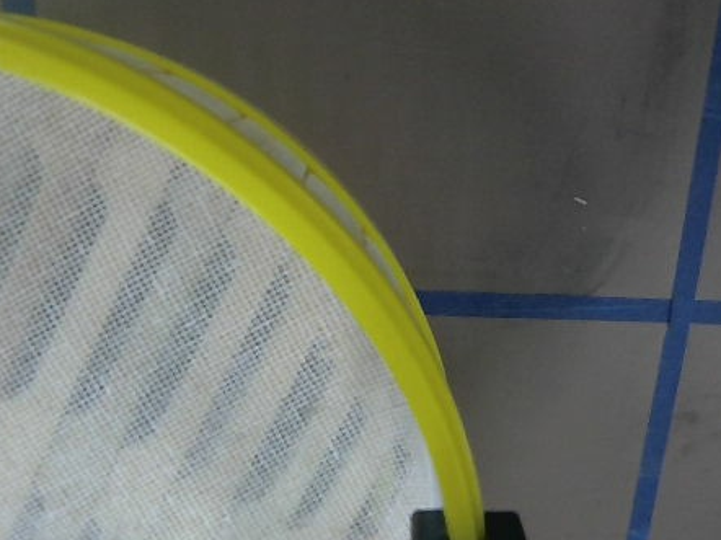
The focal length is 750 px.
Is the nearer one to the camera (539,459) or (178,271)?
(178,271)

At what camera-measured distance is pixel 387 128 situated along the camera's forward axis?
0.872 feet

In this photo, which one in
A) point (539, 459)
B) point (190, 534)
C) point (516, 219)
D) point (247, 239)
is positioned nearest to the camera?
point (247, 239)

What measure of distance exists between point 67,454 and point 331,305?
68 millimetres

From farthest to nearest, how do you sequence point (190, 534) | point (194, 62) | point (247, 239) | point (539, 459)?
point (539, 459) > point (194, 62) > point (190, 534) > point (247, 239)

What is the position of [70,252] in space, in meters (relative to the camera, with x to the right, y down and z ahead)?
(-0.058, -0.004, 0.157)

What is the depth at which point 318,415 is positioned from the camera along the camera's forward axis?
16.5 centimetres

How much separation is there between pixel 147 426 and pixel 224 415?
1.7 cm

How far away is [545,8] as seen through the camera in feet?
0.843

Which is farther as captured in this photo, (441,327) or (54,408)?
(441,327)

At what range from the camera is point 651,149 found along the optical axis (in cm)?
27.3

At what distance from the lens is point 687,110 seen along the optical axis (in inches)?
10.60

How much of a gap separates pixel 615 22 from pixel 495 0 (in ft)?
0.144

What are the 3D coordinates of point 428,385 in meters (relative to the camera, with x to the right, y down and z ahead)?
(0.012, 0.020, 0.130)

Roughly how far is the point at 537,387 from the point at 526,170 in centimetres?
8.8

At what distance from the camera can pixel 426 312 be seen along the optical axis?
0.286 meters

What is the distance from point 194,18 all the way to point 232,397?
14.3cm

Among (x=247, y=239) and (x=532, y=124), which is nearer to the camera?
(x=247, y=239)

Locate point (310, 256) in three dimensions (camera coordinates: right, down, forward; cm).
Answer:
(-0.8, -0.2, 12.2)

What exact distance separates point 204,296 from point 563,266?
0.545 feet

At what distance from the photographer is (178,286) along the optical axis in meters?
0.159

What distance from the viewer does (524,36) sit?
25.9 cm

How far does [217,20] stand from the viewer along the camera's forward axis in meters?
0.253
